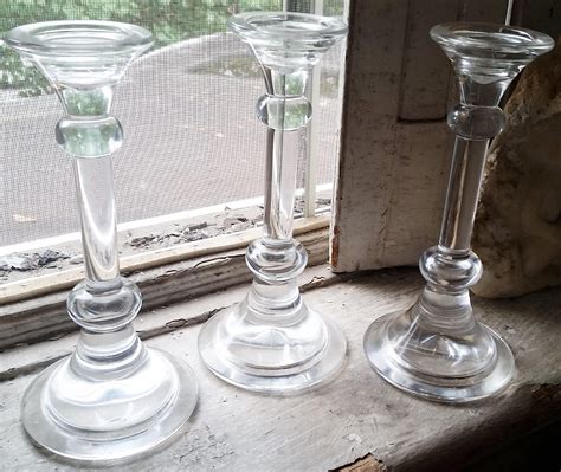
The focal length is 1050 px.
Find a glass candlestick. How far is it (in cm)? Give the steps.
Location: (105, 302)
Endpoints: (81, 21), (113, 458)
Size in the image = √((113 − 81)² + (458 − 21)²) = 438 px
Physical size ≈ 23.7 cm
Depth = focal length × physical size ÷ size in the image = 1050 × 23.7 ÷ 438 = 56.8 cm
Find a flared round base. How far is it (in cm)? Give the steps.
Location: (110, 409)
Endpoints: (24, 424), (197, 395)
Size in the image = √((197 − 24)² + (424 − 395)²) = 175 px
Physical size ≈ 9.6 cm
Depth = focal length × physical size ÷ size in the image = 1050 × 9.6 ÷ 175 = 57.6 cm
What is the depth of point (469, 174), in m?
0.61
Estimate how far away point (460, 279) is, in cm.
62.6
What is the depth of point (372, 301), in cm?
71.1
